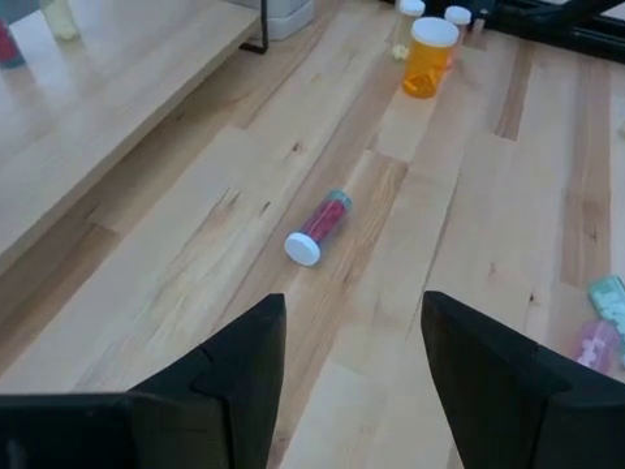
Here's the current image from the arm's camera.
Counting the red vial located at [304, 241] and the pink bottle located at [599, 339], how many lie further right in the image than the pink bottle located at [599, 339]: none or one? none
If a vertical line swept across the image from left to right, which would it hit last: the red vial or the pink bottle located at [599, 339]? the pink bottle
